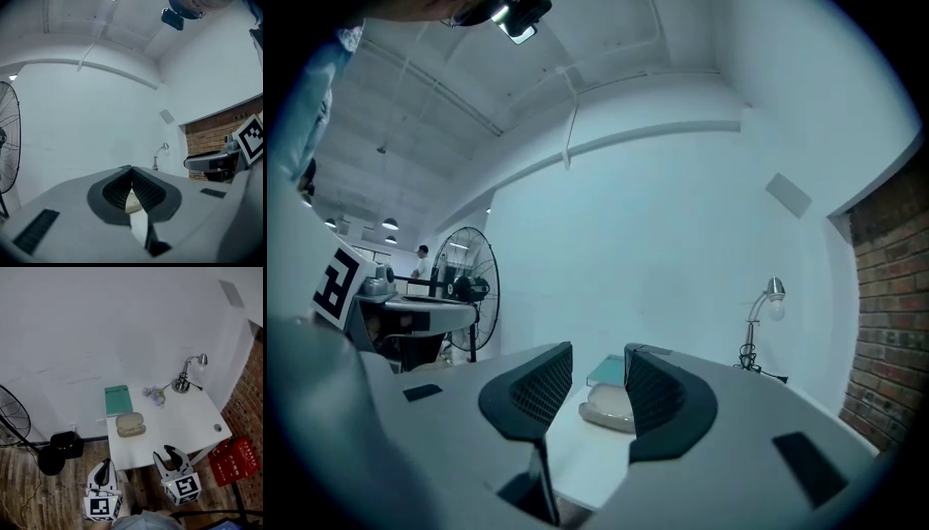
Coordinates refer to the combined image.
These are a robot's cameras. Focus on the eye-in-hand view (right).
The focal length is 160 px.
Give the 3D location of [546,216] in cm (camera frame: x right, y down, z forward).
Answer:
(-36.7, -35.1, 102.1)

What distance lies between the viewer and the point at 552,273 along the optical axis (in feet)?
2.96

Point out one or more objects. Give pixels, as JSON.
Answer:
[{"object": "case", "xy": [611, 407]}]

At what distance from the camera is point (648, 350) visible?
0.306 ft

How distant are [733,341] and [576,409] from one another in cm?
65.1

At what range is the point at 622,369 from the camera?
543 millimetres

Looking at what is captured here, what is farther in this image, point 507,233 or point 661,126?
point 507,233

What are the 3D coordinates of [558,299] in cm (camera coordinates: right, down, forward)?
(-23.0, 18.1, 85.8)

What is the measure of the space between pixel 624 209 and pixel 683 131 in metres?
0.69

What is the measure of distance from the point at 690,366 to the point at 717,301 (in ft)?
2.20

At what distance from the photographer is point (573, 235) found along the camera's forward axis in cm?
89.4

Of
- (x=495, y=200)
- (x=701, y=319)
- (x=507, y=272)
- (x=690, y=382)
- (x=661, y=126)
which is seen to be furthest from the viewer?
(x=495, y=200)

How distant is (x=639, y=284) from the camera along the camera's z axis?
2.302ft

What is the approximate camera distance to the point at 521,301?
3.186 feet

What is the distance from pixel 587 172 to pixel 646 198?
47.2 centimetres

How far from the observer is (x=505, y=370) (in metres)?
0.06

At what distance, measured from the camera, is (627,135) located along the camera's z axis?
2.841 ft

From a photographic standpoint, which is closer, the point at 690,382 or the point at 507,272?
the point at 690,382
